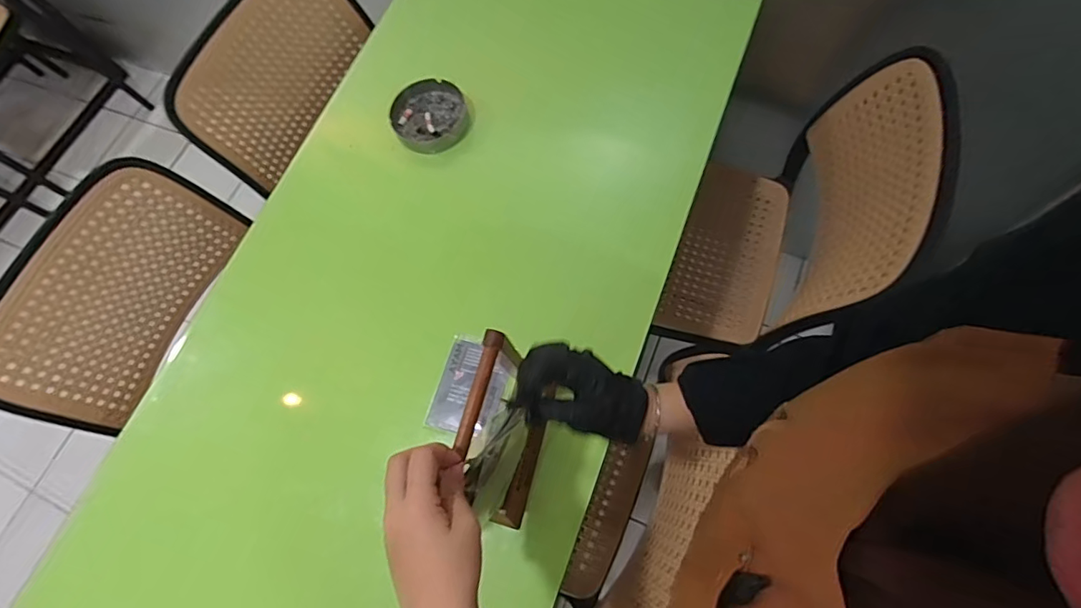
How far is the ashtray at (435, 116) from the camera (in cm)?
78.1
